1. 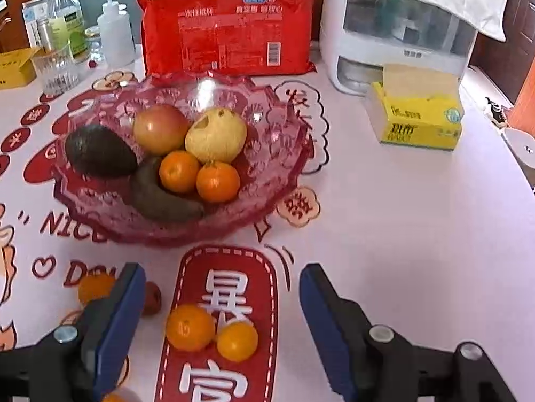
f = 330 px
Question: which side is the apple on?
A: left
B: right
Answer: A: left

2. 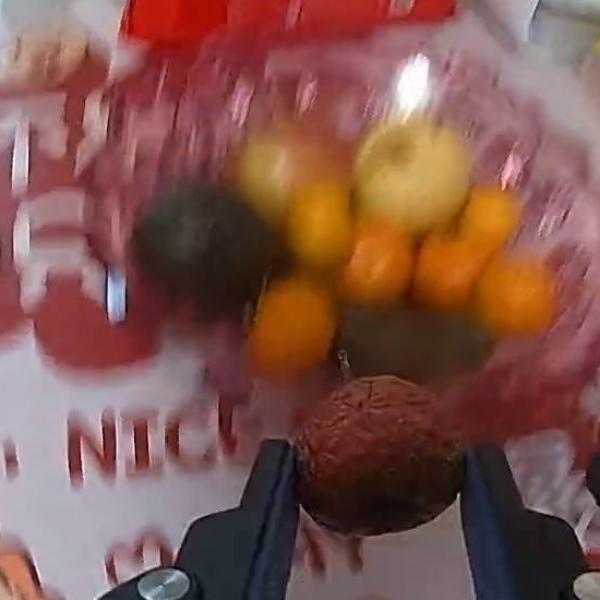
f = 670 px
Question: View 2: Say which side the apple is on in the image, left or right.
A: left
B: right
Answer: B: right

